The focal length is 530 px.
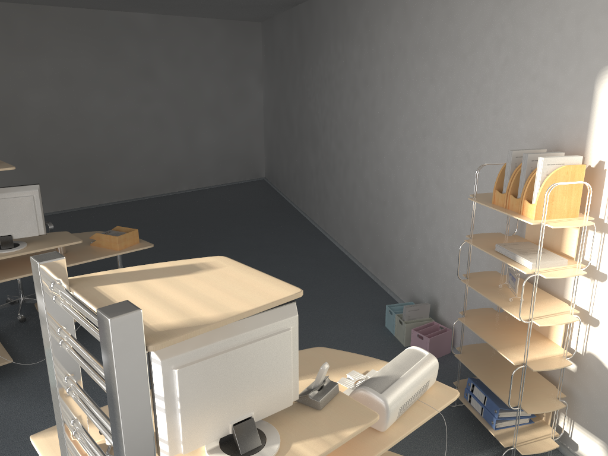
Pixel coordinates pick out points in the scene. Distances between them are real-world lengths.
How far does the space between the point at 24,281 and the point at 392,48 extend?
4.34 m

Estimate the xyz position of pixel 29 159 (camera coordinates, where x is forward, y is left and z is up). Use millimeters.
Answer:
(7711, 4013, 1004)

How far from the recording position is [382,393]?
79.0 inches

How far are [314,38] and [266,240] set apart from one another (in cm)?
270

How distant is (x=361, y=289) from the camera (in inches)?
206

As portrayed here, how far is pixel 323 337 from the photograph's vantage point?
4.27 m

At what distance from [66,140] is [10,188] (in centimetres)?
475

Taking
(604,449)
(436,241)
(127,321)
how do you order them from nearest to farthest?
1. (127,321)
2. (604,449)
3. (436,241)

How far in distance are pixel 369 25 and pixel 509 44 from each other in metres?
2.22

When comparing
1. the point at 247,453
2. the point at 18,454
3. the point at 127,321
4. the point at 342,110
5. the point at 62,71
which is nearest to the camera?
the point at 127,321

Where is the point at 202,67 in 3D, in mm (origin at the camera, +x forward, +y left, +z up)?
(9297, 1787, 2836)

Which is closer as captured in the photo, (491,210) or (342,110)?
(491,210)

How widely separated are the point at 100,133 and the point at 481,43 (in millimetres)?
6564

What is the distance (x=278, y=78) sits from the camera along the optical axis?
352 inches

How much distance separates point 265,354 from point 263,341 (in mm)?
49

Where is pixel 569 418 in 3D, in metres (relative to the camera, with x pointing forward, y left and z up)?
(2.93, -1.48, -1.06)

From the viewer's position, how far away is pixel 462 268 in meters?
3.87

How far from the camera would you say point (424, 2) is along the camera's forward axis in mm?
4095

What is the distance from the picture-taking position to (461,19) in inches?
143

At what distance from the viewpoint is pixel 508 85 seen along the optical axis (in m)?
3.21

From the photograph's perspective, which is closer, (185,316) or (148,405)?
(148,405)

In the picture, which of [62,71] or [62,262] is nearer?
[62,262]

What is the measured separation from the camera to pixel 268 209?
8.30m
